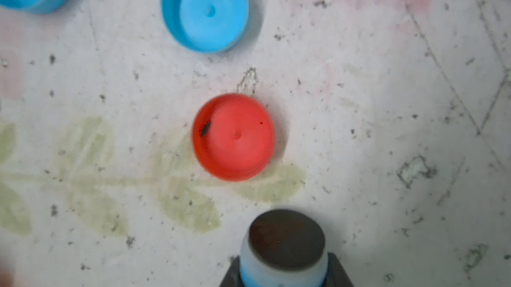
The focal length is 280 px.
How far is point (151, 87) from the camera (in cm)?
9.3
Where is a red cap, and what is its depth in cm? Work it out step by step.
Location: (234, 137)
Edge pixels: (192, 141), (275, 134)
Size in the image = √((275 − 192)² + (141 − 134)²) = 83 px
True size ≈ 2.7 cm
Distance = focal length × true size ÷ size in the image = 280 × 2.7 ÷ 83 = 9.1 cm
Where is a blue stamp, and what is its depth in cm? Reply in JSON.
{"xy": [284, 283], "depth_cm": 7.5}
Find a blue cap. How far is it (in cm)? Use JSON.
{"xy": [206, 4], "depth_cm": 8.8}
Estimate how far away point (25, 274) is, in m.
0.102
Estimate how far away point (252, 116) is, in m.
0.092
